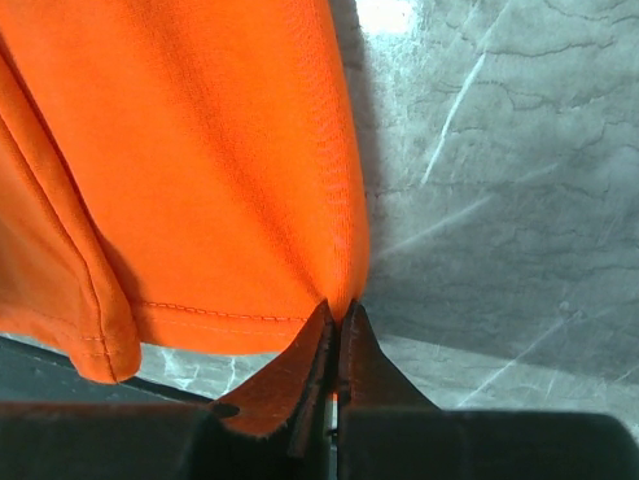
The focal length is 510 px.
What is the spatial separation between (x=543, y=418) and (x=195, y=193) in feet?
0.37

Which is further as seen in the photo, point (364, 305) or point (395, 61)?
point (364, 305)

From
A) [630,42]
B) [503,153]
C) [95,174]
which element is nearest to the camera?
[630,42]

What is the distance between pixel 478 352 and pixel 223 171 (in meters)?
0.09

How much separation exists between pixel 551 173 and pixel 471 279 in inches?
1.39

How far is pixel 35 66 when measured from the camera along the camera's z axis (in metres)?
0.13

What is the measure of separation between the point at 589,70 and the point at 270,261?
88mm

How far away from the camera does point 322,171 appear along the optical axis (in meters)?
0.12

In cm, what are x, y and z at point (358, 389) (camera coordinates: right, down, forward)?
(0.6, 2.5, 8.4)

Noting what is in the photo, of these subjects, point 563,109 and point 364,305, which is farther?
point 364,305

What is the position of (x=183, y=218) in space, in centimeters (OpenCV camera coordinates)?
(-3.6, -0.6, 14.0)

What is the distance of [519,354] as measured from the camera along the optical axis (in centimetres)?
13.6

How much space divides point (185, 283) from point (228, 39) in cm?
7.6

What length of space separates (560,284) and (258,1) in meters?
0.09

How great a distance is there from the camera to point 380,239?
129 millimetres

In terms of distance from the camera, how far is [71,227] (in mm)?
150

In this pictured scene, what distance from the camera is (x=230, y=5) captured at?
0.10 metres

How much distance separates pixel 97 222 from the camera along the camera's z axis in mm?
151

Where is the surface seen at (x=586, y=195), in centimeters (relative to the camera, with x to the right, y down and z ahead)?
(5.6, -0.9, 10.2)

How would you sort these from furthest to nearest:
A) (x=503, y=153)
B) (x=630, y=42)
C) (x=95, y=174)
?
(x=95, y=174) → (x=503, y=153) → (x=630, y=42)

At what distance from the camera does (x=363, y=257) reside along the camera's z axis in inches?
5.12

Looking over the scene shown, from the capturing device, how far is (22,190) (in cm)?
14.6

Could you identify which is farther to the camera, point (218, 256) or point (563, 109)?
point (218, 256)
